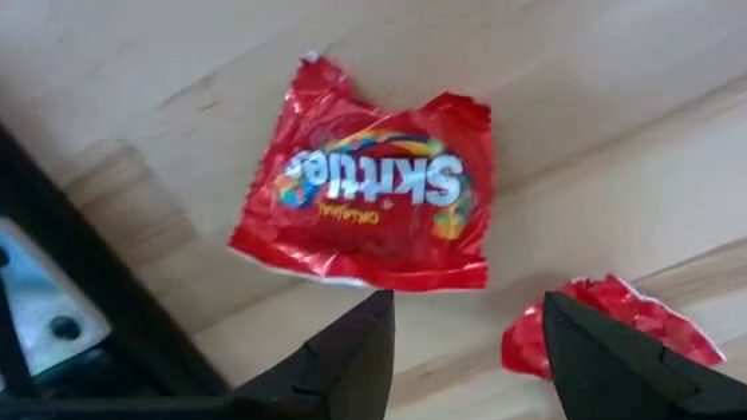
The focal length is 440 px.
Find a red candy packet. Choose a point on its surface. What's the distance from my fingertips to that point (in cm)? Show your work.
Where the fingertips would meet: pixel (471, 310), depth ≈ 11.0 cm
Red candy packet: pixel (368, 201), depth ≈ 12.8 cm
Forward = object depth - fingertip depth = 12.8 - 11.0 = 1.8 cm
Right of the fingertips ≈ -2.8 cm
Down from the fingertips ≈ -2.9 cm
Distance = sqrt(forward^2 + right^2 + down^2) = sqrt(1.8^2 + (-2.8)^2 + (-2.9)^2) = 4.4 cm
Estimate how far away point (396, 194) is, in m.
0.126
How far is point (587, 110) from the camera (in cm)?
14.0
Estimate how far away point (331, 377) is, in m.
0.063
